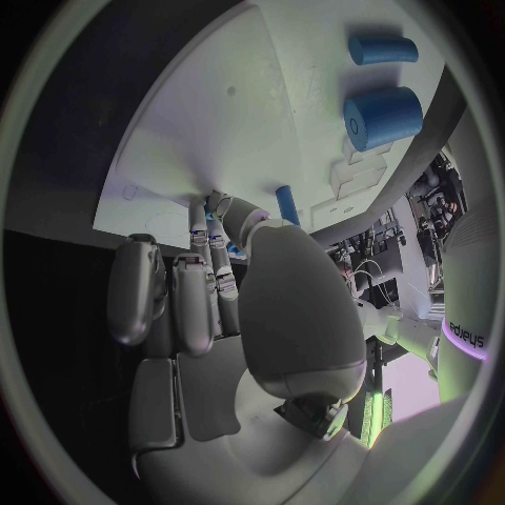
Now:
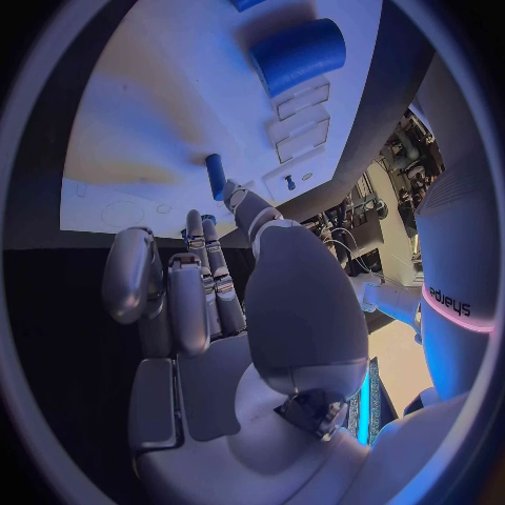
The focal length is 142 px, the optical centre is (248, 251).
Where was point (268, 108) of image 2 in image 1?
[339, 150]
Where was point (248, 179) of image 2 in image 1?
[299, 208]
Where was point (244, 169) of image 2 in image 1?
[300, 200]
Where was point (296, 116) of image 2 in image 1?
[362, 162]
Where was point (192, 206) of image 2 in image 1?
hidden
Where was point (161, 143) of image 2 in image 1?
[239, 163]
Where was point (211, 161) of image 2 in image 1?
[283, 192]
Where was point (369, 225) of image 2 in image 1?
[389, 253]
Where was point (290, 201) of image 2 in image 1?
[326, 228]
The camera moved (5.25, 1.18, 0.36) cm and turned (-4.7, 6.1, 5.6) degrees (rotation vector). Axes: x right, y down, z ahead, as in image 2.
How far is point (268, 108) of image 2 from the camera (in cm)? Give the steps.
Match in image 1: (339, 150)
Lens distortion: too large to triangulate
Estimated depth ≈ 11.1 cm
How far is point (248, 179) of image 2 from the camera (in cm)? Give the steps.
Match in image 1: (299, 208)
Lens distortion: too large to triangulate
Estimated depth ≈ 21.2 cm
